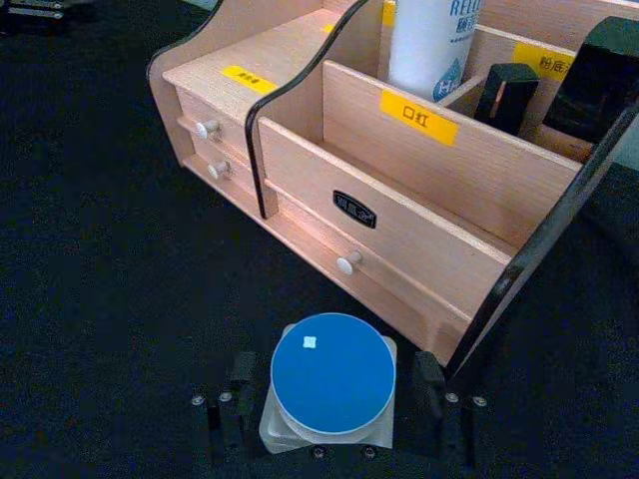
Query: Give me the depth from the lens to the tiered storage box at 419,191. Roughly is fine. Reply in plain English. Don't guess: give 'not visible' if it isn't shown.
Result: It's roughly 250 millimeters from the lens.
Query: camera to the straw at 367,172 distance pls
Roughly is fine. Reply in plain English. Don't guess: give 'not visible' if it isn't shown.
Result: not visible
